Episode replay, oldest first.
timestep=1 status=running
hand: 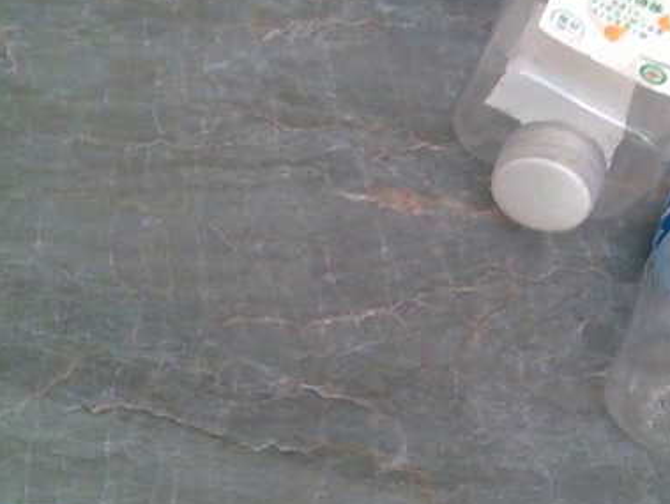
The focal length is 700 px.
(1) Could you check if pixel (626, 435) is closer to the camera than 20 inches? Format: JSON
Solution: {"result": true}
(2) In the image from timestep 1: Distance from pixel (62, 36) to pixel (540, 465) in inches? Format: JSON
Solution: {"result_in": 9.3}
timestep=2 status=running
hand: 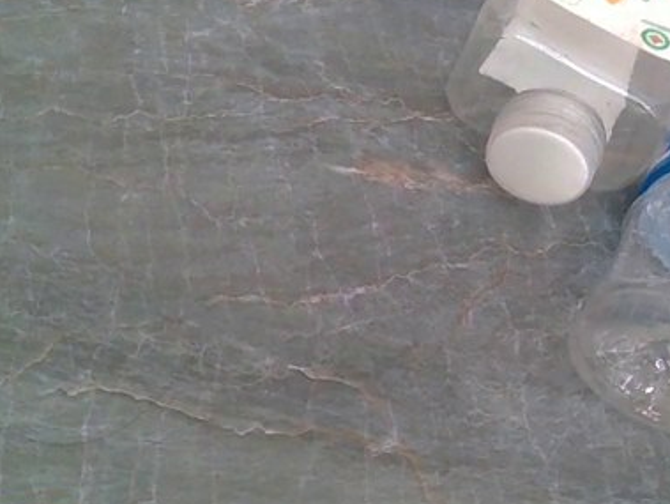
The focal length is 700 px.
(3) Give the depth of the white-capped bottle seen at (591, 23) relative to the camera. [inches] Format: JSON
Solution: {"result_in": 9.7}
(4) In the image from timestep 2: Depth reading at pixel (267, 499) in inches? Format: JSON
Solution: {"result_in": 7.9}
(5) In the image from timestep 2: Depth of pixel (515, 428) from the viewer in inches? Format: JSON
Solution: {"result_in": 8.8}
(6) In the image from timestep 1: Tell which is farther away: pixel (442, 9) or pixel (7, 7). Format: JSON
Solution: {"result": "pixel (442, 9)"}
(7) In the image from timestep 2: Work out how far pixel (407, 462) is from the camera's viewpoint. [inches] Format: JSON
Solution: {"result_in": 8.4}
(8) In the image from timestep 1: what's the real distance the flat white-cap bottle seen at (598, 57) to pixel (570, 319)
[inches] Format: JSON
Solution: {"result_in": 4.0}
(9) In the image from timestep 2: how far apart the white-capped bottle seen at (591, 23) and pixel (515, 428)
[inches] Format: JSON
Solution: {"result_in": 5.8}
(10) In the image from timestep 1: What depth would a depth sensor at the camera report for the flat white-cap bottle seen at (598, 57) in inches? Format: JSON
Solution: {"result_in": 10.3}
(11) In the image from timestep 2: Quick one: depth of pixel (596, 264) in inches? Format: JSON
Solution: {"result_in": 10.3}
